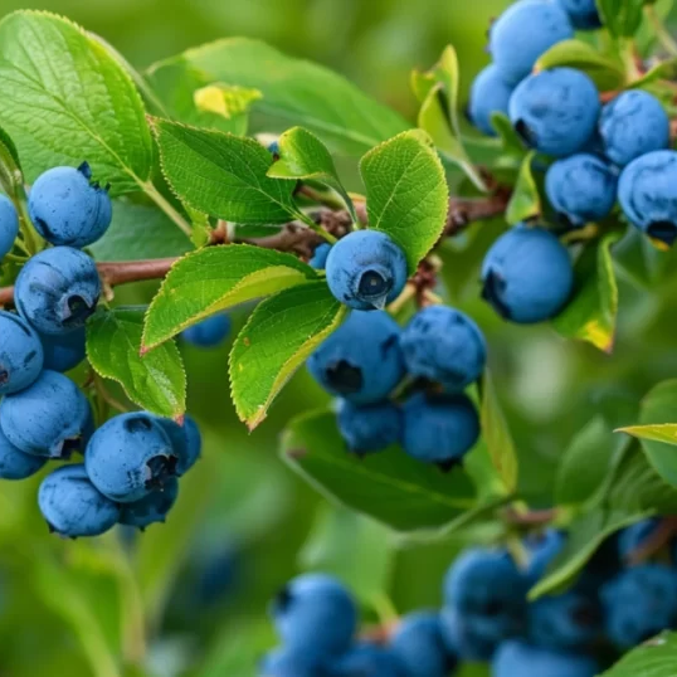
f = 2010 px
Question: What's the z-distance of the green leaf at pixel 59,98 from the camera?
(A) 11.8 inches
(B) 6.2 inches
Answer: (A)

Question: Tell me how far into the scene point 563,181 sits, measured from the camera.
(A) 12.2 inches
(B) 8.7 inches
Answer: (A)

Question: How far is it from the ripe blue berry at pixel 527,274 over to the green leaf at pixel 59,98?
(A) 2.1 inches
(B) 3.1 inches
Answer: (B)

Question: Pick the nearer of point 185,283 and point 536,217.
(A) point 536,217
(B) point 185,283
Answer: (B)

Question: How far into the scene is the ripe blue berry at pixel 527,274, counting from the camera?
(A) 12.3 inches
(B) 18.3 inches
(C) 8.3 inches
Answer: (A)

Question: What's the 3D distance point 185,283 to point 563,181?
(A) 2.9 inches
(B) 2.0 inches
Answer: (A)

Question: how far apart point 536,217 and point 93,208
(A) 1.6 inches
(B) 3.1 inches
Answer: (B)

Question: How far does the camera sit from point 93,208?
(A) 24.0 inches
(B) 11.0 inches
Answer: (B)

